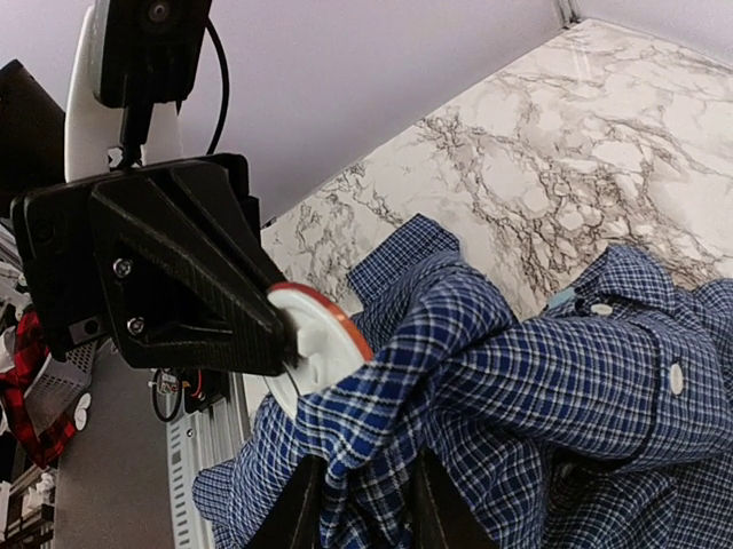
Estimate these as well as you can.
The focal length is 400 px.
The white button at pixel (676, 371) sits 0.125 m from the gripper's fingertips.
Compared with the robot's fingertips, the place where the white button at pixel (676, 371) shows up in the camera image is higher.
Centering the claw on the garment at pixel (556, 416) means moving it 0.058 m to the right and 0.004 m up.
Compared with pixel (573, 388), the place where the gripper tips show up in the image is lower.
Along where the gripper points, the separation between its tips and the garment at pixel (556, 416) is 0.011 m.
